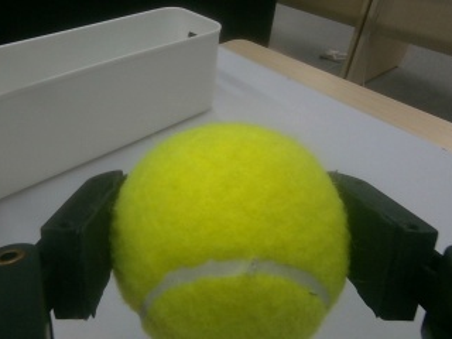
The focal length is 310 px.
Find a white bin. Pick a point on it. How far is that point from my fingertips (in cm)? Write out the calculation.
Where the fingertips would meet: at (220, 187), depth ~ 11.2 cm
White bin: at (81, 88), depth ~ 25.0 cm
Forward = object depth - fingertip depth = 25.0 - 11.2 = 13.8 cm
Right of the fingertips ~ -10.2 cm
Down from the fingertips ~ -7.3 cm
Total distance = sqrt(forward**2 + right**2 + down**2) = sqrt(13.8**2 + (-10.2)**2 + (-7.3)**2) = 18.6 cm
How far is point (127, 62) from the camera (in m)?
0.26
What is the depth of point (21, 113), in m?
0.23
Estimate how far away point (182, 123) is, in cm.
34.7
